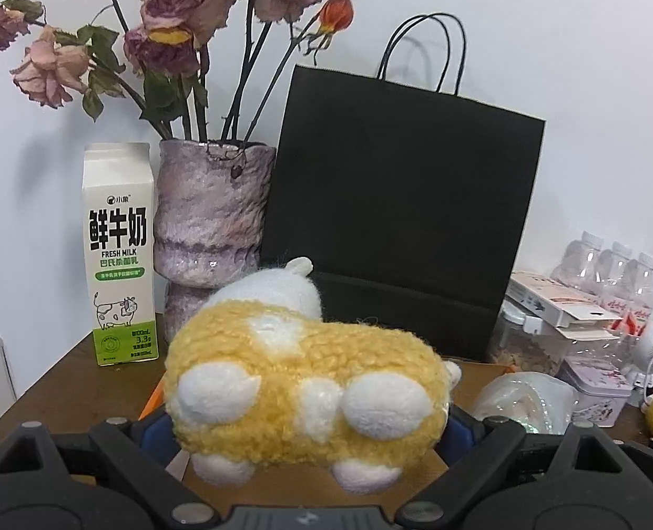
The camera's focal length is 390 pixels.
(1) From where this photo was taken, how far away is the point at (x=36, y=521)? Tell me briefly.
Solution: Around 4.1 cm.
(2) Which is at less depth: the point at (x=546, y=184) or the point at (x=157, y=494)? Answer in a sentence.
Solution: I'd say the point at (x=157, y=494).
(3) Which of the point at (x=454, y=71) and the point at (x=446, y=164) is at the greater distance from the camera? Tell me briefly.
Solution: The point at (x=454, y=71).
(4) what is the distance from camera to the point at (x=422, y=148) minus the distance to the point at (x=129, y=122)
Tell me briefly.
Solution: Approximately -10.9 cm.
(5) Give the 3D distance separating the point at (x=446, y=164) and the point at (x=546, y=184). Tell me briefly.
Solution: About 20.2 cm, straight-line.
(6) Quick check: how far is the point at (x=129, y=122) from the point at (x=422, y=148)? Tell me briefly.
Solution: approx 38.0 cm
